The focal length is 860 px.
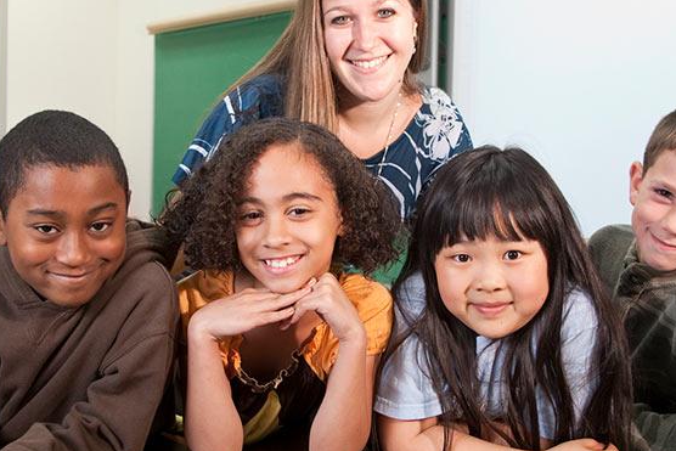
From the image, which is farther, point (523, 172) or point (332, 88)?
point (332, 88)

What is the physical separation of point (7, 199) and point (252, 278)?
1.11ft

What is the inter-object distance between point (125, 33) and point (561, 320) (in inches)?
162

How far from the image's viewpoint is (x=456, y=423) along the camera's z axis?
1.12 m

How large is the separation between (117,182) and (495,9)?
2.25 meters

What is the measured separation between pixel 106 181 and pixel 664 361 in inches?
32.9

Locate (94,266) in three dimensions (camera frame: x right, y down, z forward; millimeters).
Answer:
(-299, 51, 1049)

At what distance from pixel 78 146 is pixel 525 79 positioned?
2.20 m

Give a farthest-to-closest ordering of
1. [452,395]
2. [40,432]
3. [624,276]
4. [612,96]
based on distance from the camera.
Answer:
1. [612,96]
2. [624,276]
3. [452,395]
4. [40,432]

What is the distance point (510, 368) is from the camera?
1130mm

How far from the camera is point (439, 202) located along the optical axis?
3.78 feet

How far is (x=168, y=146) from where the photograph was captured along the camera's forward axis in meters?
4.46

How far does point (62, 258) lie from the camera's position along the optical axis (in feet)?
3.37

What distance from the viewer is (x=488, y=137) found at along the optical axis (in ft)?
10.1

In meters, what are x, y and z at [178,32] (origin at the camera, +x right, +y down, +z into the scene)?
(-0.82, -0.99, 4.40)

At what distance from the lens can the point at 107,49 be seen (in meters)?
4.82

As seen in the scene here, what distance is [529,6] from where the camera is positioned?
295 centimetres

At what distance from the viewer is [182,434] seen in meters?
1.22

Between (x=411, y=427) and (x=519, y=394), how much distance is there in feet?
0.52

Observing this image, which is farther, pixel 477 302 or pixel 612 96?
pixel 612 96

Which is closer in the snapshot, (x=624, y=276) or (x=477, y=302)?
(x=477, y=302)

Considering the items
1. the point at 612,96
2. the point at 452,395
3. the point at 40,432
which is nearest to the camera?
the point at 40,432

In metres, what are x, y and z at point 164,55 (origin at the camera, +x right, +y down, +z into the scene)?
(-0.91, -0.89, 4.49)
